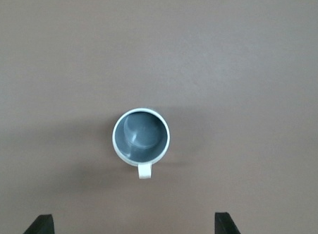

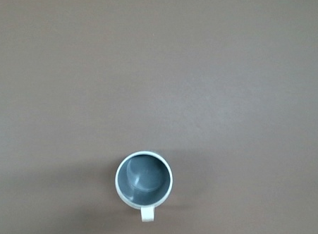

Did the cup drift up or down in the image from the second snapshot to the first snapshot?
Up
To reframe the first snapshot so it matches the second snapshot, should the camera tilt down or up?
Up
